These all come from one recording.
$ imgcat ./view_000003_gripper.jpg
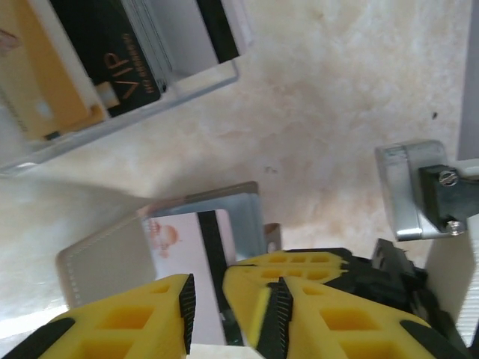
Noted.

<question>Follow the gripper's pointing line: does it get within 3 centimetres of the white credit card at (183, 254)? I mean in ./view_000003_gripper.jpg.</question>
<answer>Nope</answer>
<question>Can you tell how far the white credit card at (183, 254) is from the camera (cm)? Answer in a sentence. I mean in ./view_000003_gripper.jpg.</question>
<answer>Measured from the camera, the white credit card at (183, 254) is 17.5 centimetres away.</answer>
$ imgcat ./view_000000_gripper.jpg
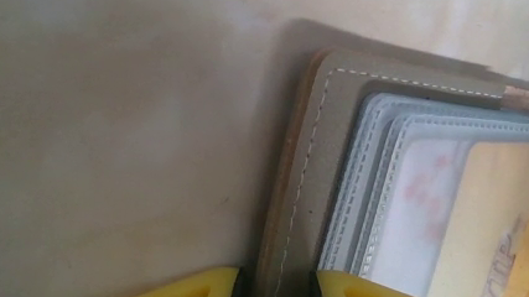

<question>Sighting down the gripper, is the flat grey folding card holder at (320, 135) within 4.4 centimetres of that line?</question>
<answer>Yep</answer>
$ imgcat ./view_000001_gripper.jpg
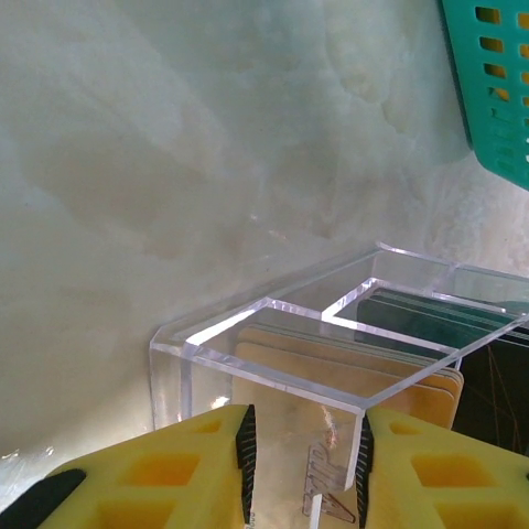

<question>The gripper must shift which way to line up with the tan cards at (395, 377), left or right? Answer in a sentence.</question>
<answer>In this image, the tan cards at (395, 377) sit on the gripper's right.</answer>
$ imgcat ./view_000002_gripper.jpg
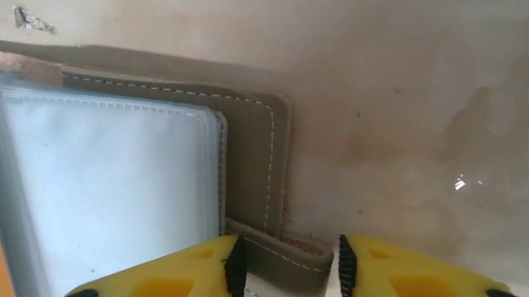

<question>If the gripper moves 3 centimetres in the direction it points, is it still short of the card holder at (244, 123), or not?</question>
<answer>Nope</answer>
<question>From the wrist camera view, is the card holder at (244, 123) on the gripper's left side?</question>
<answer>Yep</answer>
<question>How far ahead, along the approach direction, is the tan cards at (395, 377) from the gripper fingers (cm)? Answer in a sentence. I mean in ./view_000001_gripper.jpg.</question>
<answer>The approach depth from the fingertips to the tan cards at (395, 377) is about 0.7 centimetres.</answer>
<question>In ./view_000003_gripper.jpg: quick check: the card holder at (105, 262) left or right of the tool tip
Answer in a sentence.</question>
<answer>With respect to the fingers, the card holder at (105, 262) is located on the left.</answer>
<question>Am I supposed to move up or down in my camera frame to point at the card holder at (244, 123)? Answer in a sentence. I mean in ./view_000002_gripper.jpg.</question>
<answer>For pointing at the card holder at (244, 123), the required shift in the wrist image is up.</answer>
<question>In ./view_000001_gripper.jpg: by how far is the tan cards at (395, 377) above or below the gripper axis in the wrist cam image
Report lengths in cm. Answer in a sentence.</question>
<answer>In the gripper frame, the vertical correction needed to align with the tan cards at (395, 377) is 0.8 centimetres up.</answer>
